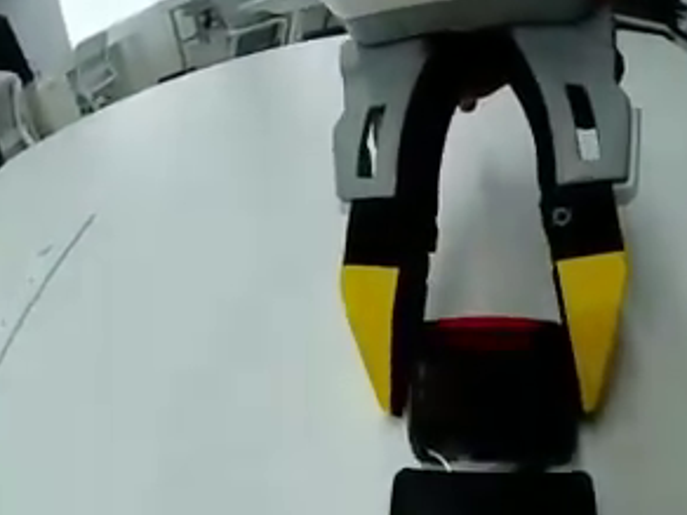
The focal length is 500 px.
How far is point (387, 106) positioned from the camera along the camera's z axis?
0.164 metres

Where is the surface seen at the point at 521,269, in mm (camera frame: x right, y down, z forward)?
(75, 3, 203)

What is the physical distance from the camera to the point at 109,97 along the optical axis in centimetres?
359.7

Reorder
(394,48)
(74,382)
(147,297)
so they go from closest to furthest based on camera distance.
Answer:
1. (394,48)
2. (74,382)
3. (147,297)

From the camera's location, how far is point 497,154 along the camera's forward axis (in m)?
0.290

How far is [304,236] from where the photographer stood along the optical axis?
0.846ft

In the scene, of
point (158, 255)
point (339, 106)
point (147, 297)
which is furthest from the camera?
point (339, 106)

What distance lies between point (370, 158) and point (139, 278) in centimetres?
17.0

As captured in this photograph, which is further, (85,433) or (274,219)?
(274,219)

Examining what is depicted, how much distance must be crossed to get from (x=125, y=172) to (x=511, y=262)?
1.201ft

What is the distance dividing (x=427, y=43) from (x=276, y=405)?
0.450 feet

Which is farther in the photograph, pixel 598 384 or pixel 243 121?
pixel 243 121

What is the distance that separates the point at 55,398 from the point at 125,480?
0.273 feet

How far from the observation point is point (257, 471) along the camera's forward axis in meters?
0.157

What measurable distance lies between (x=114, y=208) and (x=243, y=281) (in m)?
0.200

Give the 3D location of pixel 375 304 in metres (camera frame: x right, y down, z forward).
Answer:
(0.010, 0.015, 0.155)

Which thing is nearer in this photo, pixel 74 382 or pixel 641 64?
pixel 74 382

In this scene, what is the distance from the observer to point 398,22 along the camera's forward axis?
0.491 ft

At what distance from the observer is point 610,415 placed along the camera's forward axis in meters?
0.139

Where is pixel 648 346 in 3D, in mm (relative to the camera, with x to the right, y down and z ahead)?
(111, 28, 156)

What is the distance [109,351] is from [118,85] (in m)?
4.136

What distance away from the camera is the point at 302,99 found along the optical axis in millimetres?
445

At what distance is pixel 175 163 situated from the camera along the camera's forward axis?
0.404 metres
